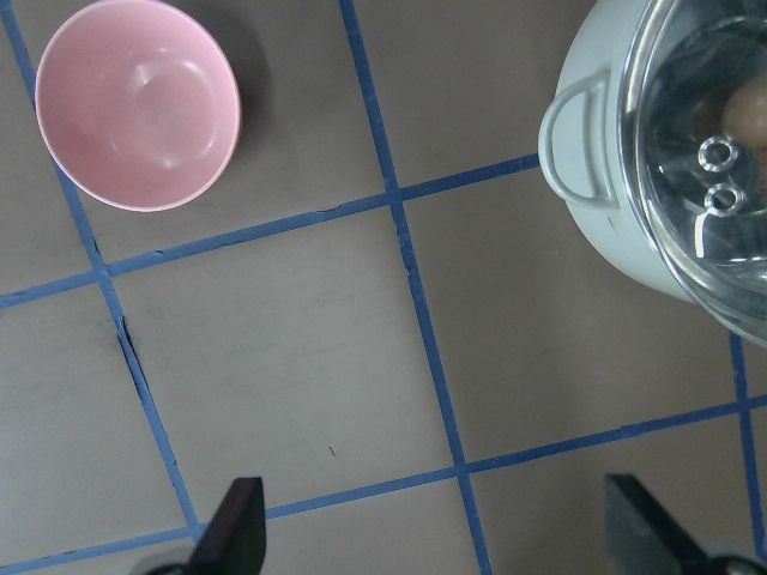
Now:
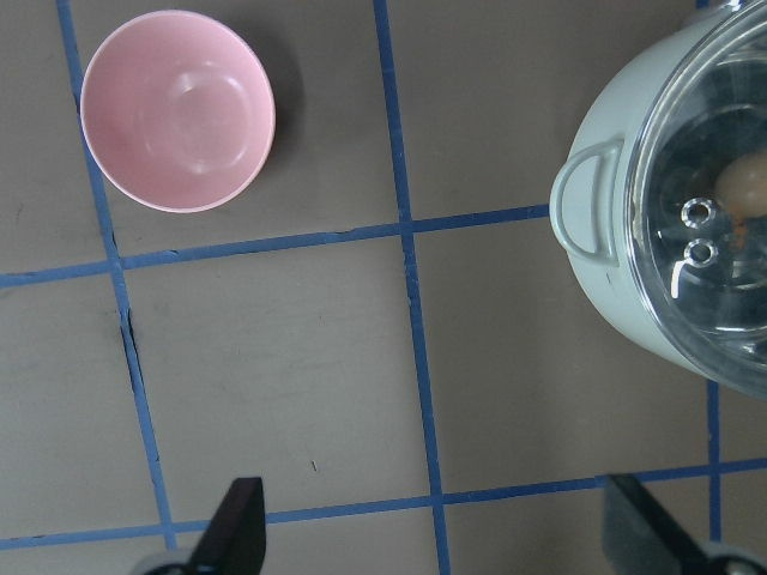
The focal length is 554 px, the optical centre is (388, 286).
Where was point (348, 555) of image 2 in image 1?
[378, 534]
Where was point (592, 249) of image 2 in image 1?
[590, 194]
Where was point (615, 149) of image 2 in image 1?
[602, 82]
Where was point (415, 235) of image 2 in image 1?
[404, 203]
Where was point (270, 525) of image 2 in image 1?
[293, 516]
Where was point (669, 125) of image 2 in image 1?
[658, 48]
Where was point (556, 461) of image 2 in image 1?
[579, 417]
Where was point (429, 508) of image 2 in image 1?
[455, 479]
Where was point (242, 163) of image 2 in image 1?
[213, 151]
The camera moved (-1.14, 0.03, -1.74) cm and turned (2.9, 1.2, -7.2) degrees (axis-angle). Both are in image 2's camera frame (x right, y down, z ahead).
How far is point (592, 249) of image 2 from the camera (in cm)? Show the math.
Same point in image 1: (590, 194)
Lens distortion: small
With the camera's turn undone = (590, 194) rotated by (-2.9, -1.2, 7.2) degrees = (584, 248)
Disparity in x = 584 − 592 = -8 px, too small to triangulate
Depth by eye ≈ 34.1 cm
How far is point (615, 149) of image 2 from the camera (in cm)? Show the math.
Same point in image 1: (602, 82)
Lens distortion: small
With the camera's turn undone = (602, 82) rotated by (-2.9, -1.2, 7.2) degrees = (607, 142)
Disparity in x = 607 − 615 = -8 px, too small to triangulate
Depth by eye ≈ 31.7 cm
